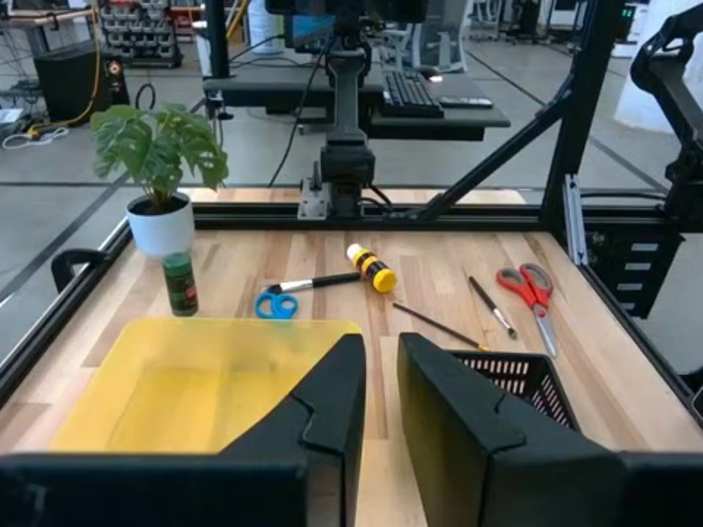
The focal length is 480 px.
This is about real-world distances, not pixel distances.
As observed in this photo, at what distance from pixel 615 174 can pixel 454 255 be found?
3.083 metres

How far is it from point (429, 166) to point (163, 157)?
114.24 inches

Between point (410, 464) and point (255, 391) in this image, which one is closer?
point (410, 464)

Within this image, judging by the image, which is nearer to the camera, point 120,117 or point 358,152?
point 120,117

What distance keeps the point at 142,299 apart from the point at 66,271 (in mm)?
140

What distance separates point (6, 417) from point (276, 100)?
94.0cm

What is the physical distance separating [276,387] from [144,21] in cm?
588.8

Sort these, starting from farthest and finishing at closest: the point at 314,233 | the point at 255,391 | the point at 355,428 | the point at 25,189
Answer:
the point at 25,189, the point at 314,233, the point at 255,391, the point at 355,428

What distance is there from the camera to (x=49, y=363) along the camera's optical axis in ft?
1.778

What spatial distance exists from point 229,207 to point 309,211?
5.95 inches

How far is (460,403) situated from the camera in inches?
2.83

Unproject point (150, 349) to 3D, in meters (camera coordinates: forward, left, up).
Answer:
(0.528, 0.228, -0.097)

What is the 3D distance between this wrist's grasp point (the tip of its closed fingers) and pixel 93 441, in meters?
0.432

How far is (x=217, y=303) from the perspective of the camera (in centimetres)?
64.9

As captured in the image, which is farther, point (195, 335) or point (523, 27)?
point (523, 27)

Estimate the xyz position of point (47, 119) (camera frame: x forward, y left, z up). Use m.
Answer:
(4.269, 2.799, 1.328)

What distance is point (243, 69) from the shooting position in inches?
51.68

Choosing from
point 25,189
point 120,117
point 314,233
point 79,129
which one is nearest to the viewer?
point 120,117

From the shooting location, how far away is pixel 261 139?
376.7 cm

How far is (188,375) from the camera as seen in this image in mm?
530

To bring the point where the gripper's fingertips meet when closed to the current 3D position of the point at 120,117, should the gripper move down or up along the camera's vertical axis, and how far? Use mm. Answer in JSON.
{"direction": "up", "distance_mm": 217}

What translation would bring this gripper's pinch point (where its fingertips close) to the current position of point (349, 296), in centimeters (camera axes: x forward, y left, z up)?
(55.9, 1.1, -2.6)

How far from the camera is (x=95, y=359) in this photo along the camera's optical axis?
55.1 centimetres

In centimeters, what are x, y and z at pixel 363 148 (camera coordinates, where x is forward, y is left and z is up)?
(77.6, -2.0, 18.7)

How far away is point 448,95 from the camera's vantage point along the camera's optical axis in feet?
4.434

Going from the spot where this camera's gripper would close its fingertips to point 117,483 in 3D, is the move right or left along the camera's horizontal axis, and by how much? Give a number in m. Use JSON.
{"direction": "left", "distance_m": 0.025}

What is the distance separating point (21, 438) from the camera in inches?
17.83
